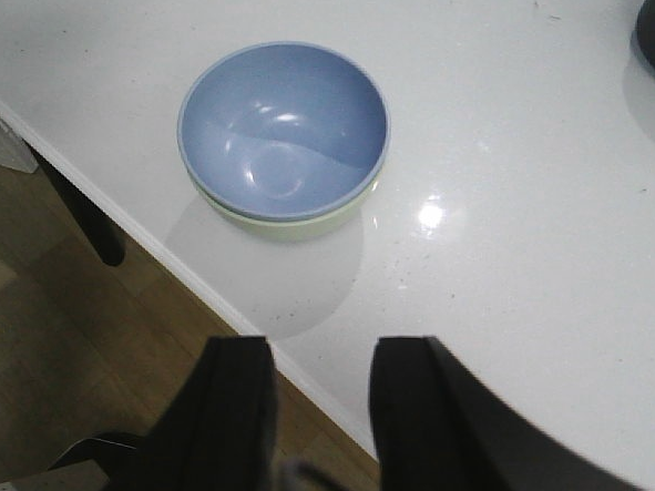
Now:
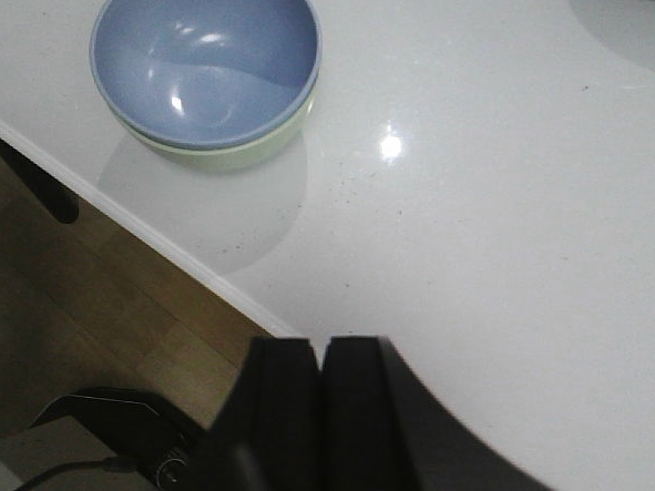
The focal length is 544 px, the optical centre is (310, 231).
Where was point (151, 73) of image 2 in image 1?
[228, 145]
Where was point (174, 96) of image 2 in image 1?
[247, 168]
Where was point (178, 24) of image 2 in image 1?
[259, 103]
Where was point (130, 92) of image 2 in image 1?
[208, 161]
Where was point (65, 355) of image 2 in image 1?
[94, 396]
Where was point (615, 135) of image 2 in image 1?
out of view
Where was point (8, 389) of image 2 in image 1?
[34, 425]
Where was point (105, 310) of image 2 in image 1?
[138, 355]
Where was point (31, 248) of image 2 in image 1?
[75, 287]
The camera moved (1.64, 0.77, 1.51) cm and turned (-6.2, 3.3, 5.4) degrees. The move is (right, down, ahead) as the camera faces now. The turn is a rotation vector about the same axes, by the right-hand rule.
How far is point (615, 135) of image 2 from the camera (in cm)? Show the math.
In image 1: out of view, so can't triangulate
Depth by eye ~ 37.5 cm
